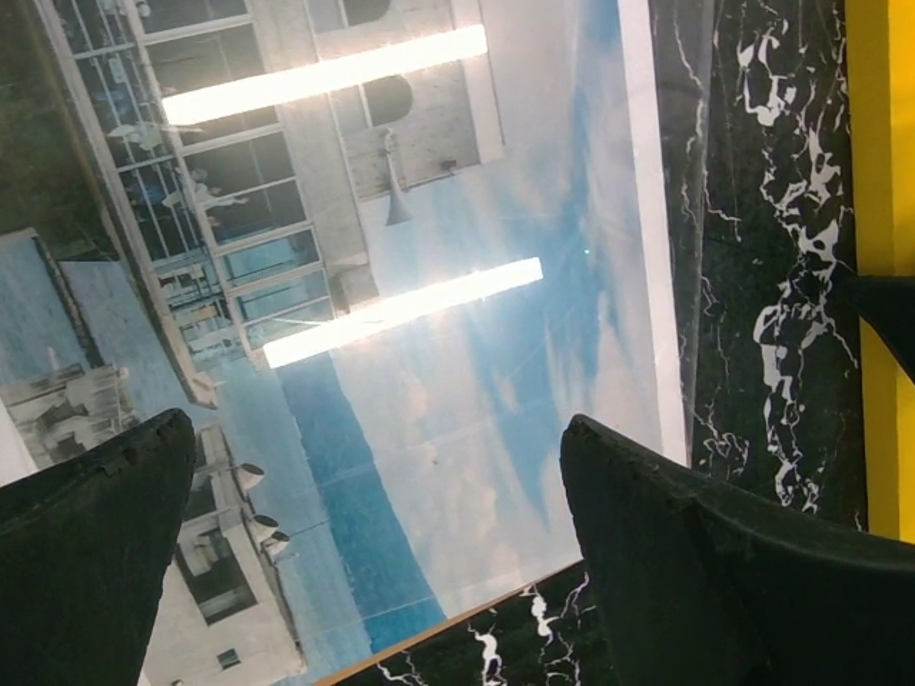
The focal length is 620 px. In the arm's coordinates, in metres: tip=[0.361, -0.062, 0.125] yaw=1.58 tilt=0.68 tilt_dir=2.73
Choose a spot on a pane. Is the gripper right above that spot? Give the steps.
Pane: at (272, 257)
Spot straight below the gripper: (295, 328)
Offset right in the picture: about -0.009 m
Offset up in the picture: about 0.028 m
Picture right, in the arm's axes = (cos(yaw), sin(yaw)) = (cos(1.58), sin(1.58)) = (-0.009, 1.000)
Picture up, in the arm's axes = (-sin(yaw), cos(yaw)) = (-1.000, -0.009)
Move = offset right * picture right + offset up * picture up = -0.009 * (-0.009, 1.000) + 0.028 * (-1.000, -0.009) = (-0.028, -0.009) m
New position = tip + move = (0.361, -0.062) + (-0.028, -0.009) = (0.333, -0.071) m
Length of the move = sqrt((-0.028)^2 + (-0.009)^2) = 0.029 m
Lined up (within 0.02 m)? 0.029 >= 0.02, so no
